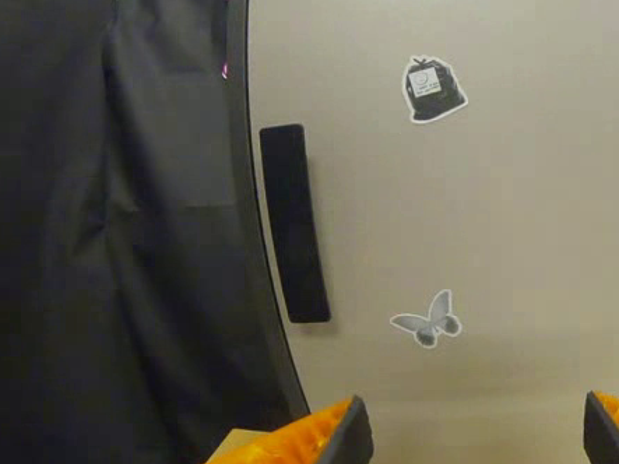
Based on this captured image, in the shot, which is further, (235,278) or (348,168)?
(235,278)

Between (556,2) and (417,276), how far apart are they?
24.0 cm

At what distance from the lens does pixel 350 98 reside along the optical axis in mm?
294

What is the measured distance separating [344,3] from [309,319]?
0.831 ft

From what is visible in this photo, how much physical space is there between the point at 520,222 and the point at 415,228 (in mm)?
70

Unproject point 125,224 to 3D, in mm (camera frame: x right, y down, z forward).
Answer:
(-465, -14, 1072)

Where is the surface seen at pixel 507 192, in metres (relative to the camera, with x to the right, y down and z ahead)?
(0.127, -0.029, 0.274)

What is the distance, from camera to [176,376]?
1.056 meters

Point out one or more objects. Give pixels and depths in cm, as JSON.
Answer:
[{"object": "closed cabinet door", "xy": [489, 176], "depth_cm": 27.6}]

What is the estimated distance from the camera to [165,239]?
1.056 metres

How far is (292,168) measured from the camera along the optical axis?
30.5cm

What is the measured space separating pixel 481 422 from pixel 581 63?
31.2cm

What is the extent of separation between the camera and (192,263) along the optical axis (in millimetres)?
1044

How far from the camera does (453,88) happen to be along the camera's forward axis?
27.3 centimetres

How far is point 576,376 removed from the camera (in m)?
0.280

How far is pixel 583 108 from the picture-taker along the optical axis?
0.818ft
